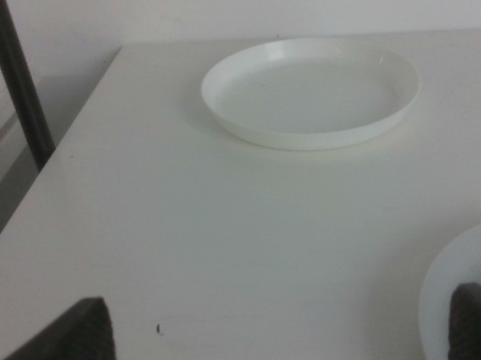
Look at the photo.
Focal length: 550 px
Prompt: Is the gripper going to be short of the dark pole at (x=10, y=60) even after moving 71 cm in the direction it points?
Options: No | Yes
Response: No

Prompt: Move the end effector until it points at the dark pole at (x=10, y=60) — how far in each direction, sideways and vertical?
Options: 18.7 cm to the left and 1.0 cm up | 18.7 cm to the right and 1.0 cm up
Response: 18.7 cm to the left and 1.0 cm up

